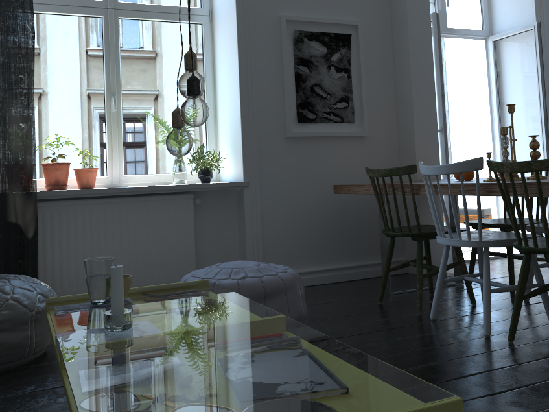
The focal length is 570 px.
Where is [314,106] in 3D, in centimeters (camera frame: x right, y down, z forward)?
(29, -73, 419)

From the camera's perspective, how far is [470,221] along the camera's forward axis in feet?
12.5

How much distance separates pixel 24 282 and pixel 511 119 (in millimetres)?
2598

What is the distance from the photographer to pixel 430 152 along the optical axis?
4.40 meters

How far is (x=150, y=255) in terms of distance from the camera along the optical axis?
374 cm

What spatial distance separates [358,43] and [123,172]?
6.64ft

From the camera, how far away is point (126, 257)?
12.0ft

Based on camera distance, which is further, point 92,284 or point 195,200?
point 195,200

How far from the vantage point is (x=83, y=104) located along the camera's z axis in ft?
13.0

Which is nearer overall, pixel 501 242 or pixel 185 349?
pixel 501 242

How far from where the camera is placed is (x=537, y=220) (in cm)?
367

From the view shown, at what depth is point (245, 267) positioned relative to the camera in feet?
8.80

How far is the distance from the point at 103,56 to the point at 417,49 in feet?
7.75

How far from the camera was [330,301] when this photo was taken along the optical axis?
3.67 meters

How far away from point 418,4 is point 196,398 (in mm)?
6907

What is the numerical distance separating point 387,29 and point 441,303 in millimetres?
2197

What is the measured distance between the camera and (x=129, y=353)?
861 cm

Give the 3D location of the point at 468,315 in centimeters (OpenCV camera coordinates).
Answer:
(105, 58, 320)

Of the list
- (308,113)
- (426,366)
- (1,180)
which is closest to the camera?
(426,366)

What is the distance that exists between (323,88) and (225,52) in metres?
0.78

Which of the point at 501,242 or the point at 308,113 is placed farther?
the point at 308,113

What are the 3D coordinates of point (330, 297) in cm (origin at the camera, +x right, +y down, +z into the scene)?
(36, 58, 378)

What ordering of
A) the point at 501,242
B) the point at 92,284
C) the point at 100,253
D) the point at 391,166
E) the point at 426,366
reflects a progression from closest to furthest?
the point at 92,284
the point at 426,366
the point at 501,242
the point at 100,253
the point at 391,166
